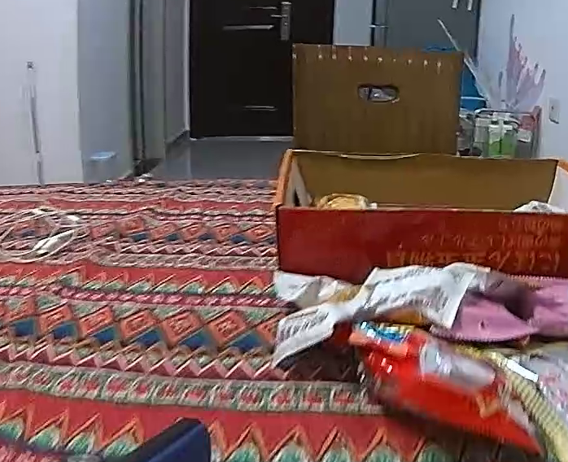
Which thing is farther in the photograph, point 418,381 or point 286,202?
point 286,202

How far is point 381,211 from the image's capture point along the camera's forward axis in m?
0.463

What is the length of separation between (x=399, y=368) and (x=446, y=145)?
3.533 feet

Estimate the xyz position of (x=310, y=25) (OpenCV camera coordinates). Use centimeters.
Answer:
(16.4, -160.0, 457.1)

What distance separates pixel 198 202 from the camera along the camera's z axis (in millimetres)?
721

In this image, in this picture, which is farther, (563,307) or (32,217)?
(32,217)

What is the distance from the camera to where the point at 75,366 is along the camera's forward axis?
1.252ft

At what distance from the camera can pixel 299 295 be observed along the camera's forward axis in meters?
0.424

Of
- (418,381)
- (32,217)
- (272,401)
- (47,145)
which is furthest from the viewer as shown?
(47,145)

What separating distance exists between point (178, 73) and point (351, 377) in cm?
448.5

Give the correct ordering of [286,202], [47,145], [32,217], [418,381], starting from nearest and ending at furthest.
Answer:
[418,381]
[286,202]
[32,217]
[47,145]

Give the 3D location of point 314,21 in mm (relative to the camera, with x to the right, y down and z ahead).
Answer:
(194, -1630, 4558)

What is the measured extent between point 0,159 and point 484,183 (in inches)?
107.41

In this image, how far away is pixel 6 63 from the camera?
2654mm

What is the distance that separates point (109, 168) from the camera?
10.272 feet

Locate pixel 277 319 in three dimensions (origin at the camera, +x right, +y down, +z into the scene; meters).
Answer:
(-0.005, 0.064, 0.442)

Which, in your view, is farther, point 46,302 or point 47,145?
point 47,145

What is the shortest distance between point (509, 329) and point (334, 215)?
0.161 metres

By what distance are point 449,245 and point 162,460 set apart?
0.390m

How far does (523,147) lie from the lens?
2.061m

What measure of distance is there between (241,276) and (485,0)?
108.30 inches

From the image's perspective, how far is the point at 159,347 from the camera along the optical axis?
0.403 meters

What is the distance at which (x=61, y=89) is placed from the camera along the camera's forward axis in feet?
8.837
